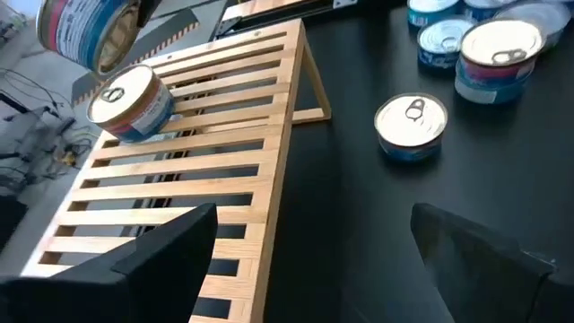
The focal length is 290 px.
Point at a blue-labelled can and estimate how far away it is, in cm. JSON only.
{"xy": [411, 117], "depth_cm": 37.2}
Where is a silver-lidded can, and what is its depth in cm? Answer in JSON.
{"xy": [86, 28], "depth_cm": 22.9}
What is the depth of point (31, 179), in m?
2.313
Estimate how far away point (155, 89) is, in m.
0.307
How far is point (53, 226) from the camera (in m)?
0.297
